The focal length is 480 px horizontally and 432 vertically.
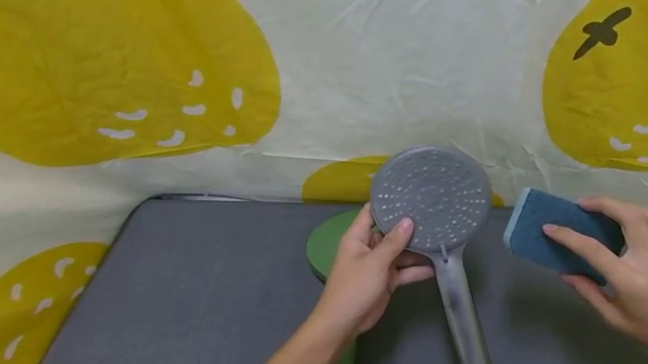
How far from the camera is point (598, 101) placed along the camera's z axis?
1.499ft

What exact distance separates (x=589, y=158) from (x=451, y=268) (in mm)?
251

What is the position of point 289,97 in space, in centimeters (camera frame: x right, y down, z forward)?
(-3.8, -10.8, 57.2)

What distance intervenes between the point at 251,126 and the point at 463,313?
1.203ft

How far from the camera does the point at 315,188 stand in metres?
0.729

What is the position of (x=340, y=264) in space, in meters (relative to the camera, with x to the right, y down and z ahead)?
(0.016, 0.081, 0.434)

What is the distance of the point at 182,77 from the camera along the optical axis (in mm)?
603

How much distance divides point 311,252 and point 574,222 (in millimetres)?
353

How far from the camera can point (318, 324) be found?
1.353ft

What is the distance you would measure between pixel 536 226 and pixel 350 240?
0.171 metres

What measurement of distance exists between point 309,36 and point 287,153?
0.217m

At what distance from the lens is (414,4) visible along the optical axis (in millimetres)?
415

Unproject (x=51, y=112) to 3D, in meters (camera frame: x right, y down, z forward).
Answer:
(-0.282, -0.084, 0.593)

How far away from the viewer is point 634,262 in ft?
1.079

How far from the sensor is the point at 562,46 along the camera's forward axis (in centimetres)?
41.2

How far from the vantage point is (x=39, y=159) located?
618 mm

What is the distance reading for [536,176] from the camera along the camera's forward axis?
571 millimetres

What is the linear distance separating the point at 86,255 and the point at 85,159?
0.479 feet
